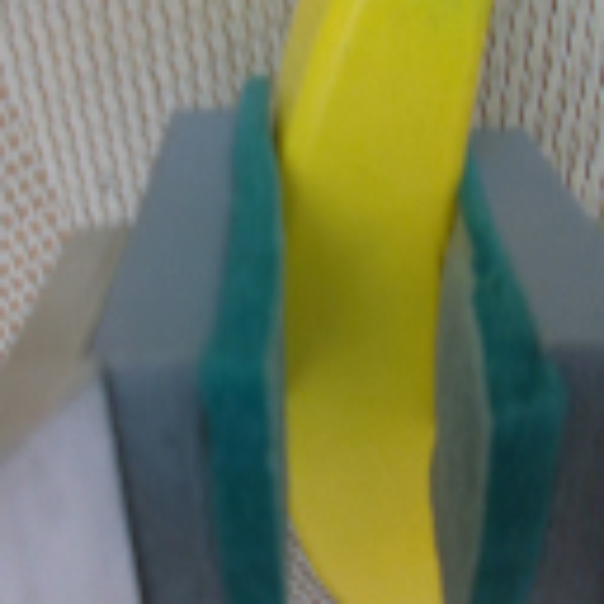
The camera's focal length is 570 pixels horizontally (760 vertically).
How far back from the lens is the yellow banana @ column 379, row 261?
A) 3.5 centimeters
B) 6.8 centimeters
B) 6.8 centimeters
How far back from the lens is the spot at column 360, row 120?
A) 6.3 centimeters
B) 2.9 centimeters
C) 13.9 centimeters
A) 6.3 centimeters
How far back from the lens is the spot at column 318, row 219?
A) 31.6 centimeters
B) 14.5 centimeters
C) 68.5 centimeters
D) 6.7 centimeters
D) 6.7 centimeters
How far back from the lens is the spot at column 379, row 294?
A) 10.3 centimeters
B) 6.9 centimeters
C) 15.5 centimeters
B) 6.9 centimeters
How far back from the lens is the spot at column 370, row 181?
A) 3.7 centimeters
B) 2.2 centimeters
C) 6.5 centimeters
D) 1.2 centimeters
C) 6.5 centimeters
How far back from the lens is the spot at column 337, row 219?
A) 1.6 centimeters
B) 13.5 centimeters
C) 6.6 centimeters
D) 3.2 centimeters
C) 6.6 centimeters
